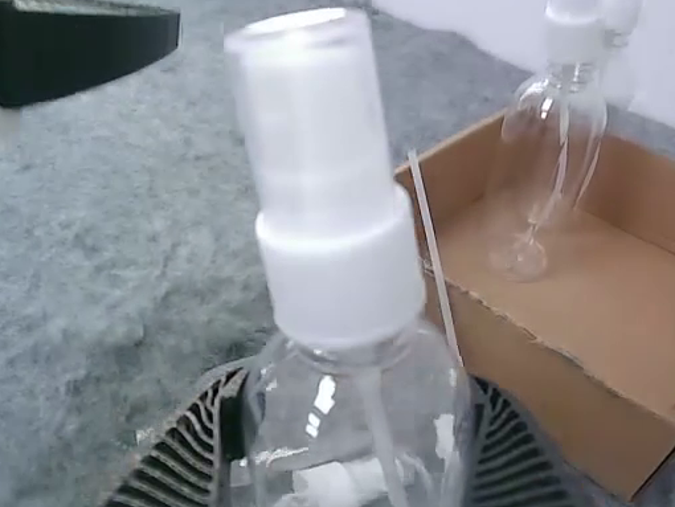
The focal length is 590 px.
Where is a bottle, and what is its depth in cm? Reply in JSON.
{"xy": [555, 118], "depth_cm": 25.2}
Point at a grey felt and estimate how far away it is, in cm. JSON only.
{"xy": [95, 274], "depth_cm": 28.5}
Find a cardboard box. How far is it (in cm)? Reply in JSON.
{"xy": [622, 347], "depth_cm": 27.5}
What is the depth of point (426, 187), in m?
0.294
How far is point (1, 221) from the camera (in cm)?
30.7
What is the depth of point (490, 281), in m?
0.302
